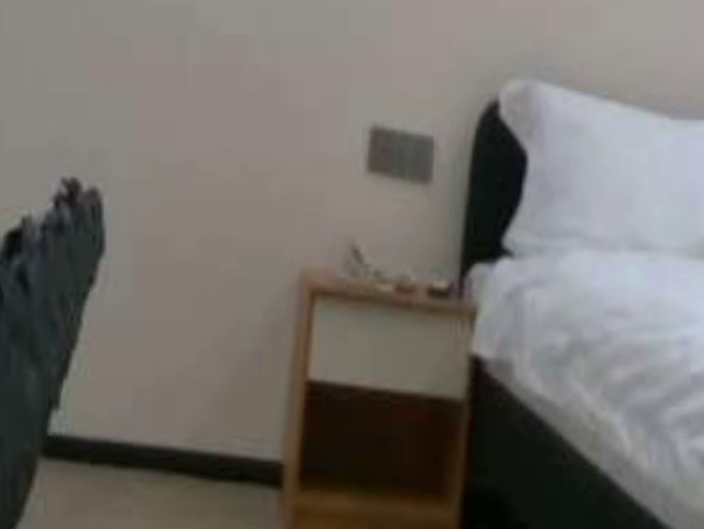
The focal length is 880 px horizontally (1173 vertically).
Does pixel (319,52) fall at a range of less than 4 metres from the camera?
Yep.
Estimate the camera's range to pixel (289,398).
2.17 metres.
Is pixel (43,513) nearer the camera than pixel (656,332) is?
Nope.
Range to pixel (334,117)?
2.28 metres.
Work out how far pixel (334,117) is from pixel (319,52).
0.13 metres.
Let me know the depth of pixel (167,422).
2.26 metres.
